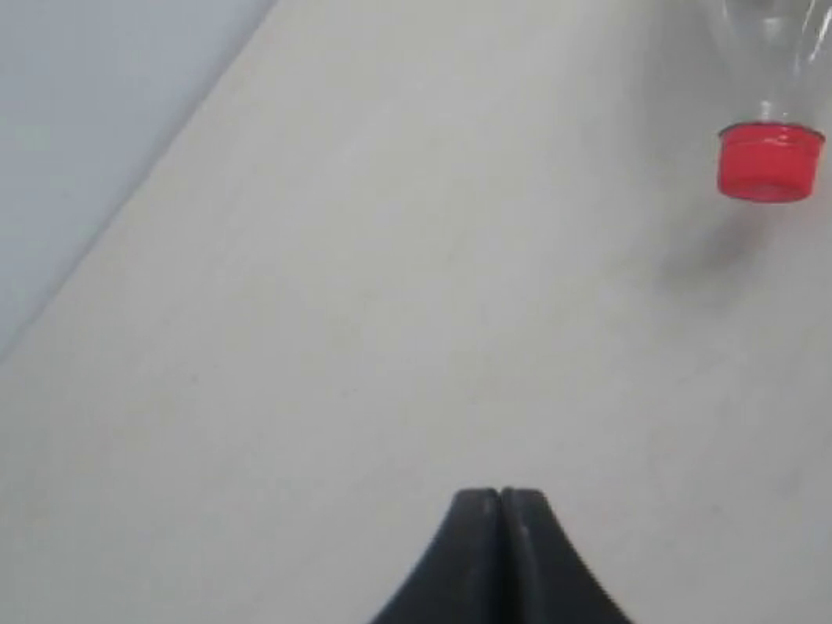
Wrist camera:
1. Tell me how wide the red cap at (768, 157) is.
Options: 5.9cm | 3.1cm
3.1cm
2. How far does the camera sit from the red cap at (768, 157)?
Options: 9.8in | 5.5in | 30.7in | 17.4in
9.8in
